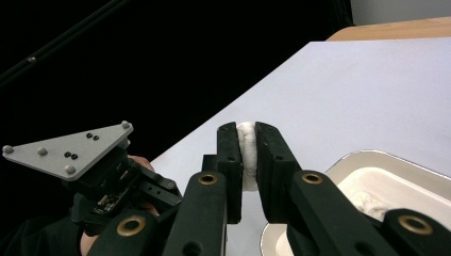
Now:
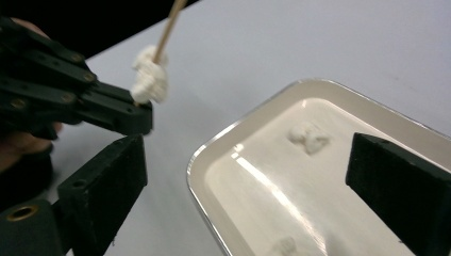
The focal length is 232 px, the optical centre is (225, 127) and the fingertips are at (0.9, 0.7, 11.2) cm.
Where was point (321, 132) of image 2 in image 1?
[378, 202]
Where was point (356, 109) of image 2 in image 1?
[411, 176]
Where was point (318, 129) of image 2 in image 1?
[375, 199]
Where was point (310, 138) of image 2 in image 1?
[367, 208]
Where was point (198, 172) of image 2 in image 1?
[269, 243]
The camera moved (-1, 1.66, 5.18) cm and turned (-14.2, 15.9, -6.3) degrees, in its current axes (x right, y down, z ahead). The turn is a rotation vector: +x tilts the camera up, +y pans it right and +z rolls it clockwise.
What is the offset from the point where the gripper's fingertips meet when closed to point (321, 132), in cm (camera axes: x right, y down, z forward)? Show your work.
In image 1: (378, 202)
Lens distortion: small
Corrected for the turn = (378, 202) rotated by (14.2, -15.9, 6.3) degrees = (289, 147)
Disparity in x = 289 - 321 = -32 px
Pixels from centre = 289 - 225 = 64 px
Depth = (focal length * move right - pixels from centre * move ahead) / disparity = (232 * (-1) - 64 * 5.18) / (-32) = (-232 - 331.52) / (-32) = -563.52 / (-32) = 17.6 cm
Right of the camera = (x - centre x) * depth / focal length = (321 - 225) * 17.6 / 232 = 7.3 cm
Down from the camera = (y - centre y) * depth / focal length = (132 - 127) * 17.6 / 232 = 0.4 cm
From the fingertips = (right, down, depth) - fingertips = (7.3, 0.4, 17.6) - (0.9, 0.7, 11.2) = (6.4, -0.3, 6.4) cm
Would the fingertips close on that exact spot? no
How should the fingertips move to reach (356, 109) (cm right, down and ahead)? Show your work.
In image 1: (411, 176)
Lens distortion: small
Corrected for the turn = (411, 176) rotated by (14.2, -15.9, 6.3) degrees = (317, 128)
Disparity in x = 317 - 356 = -39 px
Pixels from centre = 317 - 225 = 92 px
Depth = (focal length * move right - pixels from centre * move ahead) / disparity = (232 * (-1) - 92 * 5.18) / (-39) = (-232 - 476.56) / (-39) = -708.56 / (-39) = 18.2 cm
Right of the camera ~ 10.4 cm
Down from the camera ~ -1.5 cm
From the fingertips = (right, down, depth) - fingertips = (10.4, -1.5, 18.2) - (0.9, 0.7, 11.2) = (9.5, -2.2, 7.0) cm
Would the fingertips close on that exact spot? no
